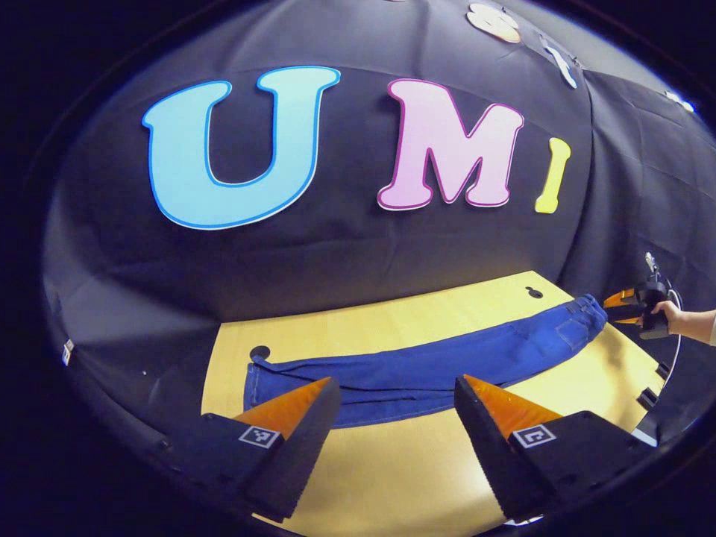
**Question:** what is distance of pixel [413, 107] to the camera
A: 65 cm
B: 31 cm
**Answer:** B

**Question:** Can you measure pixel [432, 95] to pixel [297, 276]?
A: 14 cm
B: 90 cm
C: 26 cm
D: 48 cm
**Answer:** D

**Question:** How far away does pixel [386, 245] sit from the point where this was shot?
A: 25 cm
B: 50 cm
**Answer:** B

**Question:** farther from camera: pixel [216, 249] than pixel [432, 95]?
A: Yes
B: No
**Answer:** A

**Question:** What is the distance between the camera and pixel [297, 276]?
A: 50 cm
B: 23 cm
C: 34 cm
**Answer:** A

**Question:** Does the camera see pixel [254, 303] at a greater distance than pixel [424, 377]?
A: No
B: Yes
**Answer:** B

